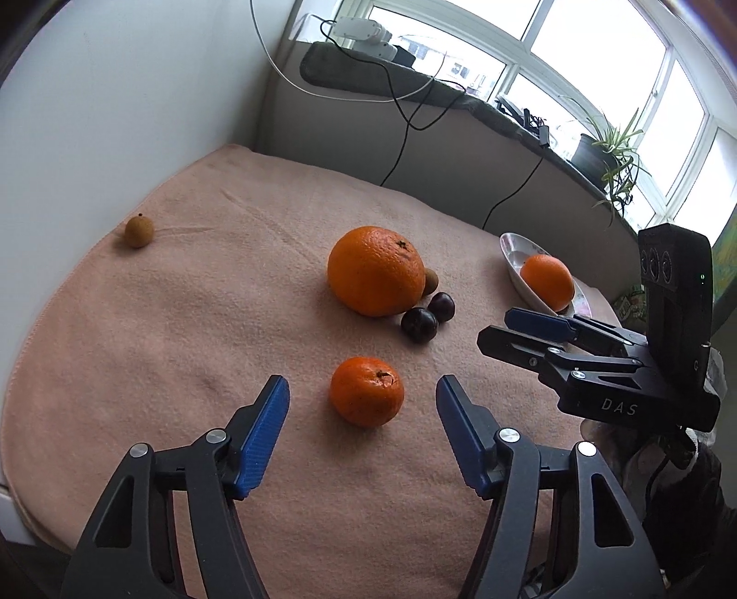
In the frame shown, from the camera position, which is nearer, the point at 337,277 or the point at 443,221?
the point at 337,277

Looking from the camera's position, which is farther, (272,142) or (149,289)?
(272,142)

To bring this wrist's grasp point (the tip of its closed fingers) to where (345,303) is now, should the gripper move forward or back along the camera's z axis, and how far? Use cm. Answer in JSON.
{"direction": "forward", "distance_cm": 7.4}

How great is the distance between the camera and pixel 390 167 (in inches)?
19.29

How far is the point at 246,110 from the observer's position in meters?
0.354

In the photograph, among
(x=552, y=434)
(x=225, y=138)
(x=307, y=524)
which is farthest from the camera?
(x=225, y=138)

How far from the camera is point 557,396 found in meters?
0.221

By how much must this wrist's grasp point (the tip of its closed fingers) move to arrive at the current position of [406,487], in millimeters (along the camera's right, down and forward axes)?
(25, 66, 4)

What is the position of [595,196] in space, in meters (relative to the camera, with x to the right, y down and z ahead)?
(0.575, -0.273, 0.483)

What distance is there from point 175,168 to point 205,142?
0.233ft

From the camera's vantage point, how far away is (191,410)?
0.403ft

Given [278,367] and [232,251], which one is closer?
[278,367]

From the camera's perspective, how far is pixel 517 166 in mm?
465

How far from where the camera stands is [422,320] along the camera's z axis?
0.205 m

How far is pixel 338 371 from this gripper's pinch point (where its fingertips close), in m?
0.023

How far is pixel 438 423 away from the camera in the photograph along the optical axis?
0.556 ft

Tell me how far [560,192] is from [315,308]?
2.042 feet

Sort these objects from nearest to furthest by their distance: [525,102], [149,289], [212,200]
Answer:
[149,289] → [212,200] → [525,102]

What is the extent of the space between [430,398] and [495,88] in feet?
4.554

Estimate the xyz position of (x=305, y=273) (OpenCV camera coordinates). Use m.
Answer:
(-0.046, -0.027, 0.222)

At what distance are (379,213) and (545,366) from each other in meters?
0.266

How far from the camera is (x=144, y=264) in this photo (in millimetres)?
168

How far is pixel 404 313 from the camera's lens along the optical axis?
0.229 m

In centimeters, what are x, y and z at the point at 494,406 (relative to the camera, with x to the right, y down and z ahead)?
(10.1, 7.6, 19.2)

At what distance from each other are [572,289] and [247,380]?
0.351m

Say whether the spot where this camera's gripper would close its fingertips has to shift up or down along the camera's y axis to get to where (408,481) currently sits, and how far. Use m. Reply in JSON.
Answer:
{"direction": "down", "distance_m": 0.064}

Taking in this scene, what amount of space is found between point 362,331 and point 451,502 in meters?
0.131
